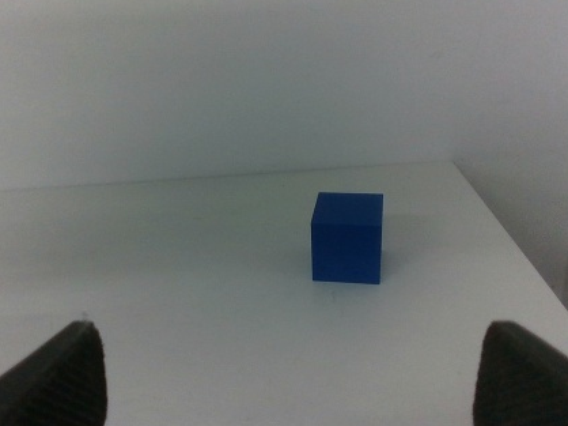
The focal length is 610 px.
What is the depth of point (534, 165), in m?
0.661
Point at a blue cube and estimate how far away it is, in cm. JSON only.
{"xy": [347, 215], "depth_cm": 44.8}
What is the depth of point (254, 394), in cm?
36.3
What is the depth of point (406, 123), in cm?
63.5
